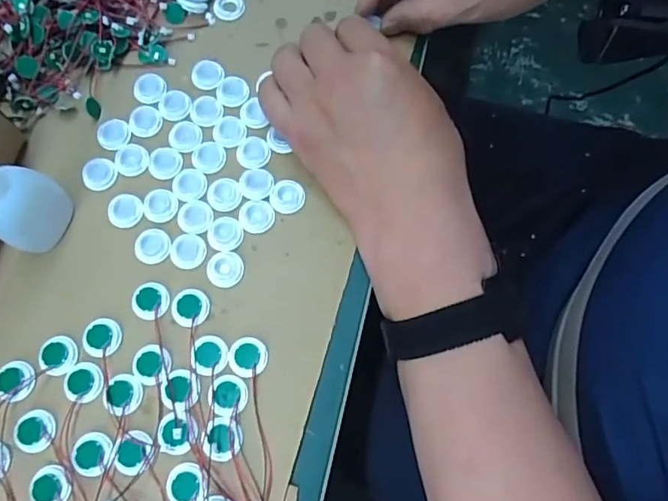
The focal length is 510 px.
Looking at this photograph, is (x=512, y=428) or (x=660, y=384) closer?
(x=512, y=428)

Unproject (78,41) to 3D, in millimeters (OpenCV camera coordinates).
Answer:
(-182, -148, 345)

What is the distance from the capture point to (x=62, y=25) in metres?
0.34

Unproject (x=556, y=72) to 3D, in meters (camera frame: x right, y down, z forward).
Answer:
(0.504, -0.408, 1.190)

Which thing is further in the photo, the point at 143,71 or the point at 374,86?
the point at 143,71

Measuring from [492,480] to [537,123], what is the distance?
373 millimetres

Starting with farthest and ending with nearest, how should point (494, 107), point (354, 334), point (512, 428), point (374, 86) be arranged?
point (494, 107)
point (354, 334)
point (374, 86)
point (512, 428)

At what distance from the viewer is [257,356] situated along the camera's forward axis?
303 mm

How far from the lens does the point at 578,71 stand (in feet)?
3.91

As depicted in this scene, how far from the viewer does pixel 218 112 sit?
1.137 feet

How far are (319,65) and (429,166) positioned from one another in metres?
0.09

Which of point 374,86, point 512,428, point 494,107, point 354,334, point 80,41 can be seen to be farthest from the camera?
point 494,107

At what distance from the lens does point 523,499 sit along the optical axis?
0.24m

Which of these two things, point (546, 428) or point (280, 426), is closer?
point (546, 428)

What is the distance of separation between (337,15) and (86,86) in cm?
19.1

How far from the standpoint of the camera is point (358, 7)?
35.1 cm

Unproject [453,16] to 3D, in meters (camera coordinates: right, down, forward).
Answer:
(0.079, -0.155, 0.339)

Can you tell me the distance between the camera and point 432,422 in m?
0.27

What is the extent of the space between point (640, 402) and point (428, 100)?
201 millimetres

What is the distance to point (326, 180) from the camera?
0.31 meters

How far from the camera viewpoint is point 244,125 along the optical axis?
0.34m

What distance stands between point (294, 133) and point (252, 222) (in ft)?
0.21

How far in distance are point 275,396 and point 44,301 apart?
6.43 inches
